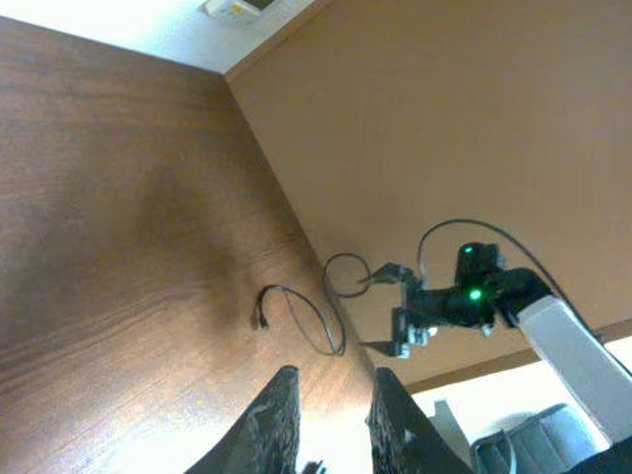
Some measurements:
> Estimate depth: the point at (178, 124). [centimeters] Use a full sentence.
Measured from the camera, the point at (178, 124) is 76.9 centimeters away.
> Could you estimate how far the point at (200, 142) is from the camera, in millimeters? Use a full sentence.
The point at (200, 142) sits 803 millimeters from the camera.
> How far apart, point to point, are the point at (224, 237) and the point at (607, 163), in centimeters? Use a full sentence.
The point at (224, 237) and the point at (607, 163) sit about 68.5 centimeters from each other.
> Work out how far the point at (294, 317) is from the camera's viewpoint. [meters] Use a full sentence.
Looking through the camera, the point at (294, 317) is about 0.809 meters away.
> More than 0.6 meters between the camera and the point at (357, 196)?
yes
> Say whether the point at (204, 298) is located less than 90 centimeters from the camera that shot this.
yes
